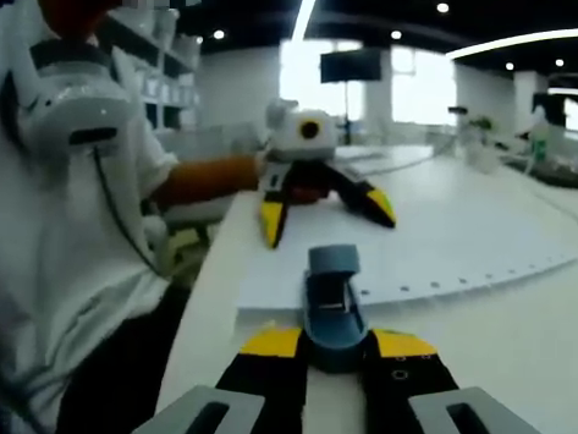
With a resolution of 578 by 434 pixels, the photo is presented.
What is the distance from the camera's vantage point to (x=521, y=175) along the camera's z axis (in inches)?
18.37

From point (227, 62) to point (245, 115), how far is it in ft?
3.721

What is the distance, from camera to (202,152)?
1863 mm

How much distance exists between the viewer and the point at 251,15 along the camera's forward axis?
319.8cm

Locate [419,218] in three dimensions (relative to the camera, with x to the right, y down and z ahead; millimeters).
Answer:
(149, 2, 271)

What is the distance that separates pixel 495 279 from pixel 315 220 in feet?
0.646

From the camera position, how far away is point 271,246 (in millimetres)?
233

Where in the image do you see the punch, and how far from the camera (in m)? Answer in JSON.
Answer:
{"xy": [334, 305], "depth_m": 0.123}

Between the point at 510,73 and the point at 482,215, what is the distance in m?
6.915

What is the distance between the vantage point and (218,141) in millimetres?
1857

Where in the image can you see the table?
(562, 344)

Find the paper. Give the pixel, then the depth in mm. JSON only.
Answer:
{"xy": [440, 252], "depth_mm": 192}

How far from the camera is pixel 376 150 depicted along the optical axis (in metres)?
0.894

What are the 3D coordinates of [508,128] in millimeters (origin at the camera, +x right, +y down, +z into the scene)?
(4959, -2072, 4126)

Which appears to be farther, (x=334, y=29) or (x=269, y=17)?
(x=334, y=29)

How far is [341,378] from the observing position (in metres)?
0.100

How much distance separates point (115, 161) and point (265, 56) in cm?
481.3

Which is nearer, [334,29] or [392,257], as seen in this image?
[392,257]

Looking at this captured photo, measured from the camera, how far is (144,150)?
407mm

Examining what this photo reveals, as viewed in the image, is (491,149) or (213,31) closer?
(491,149)
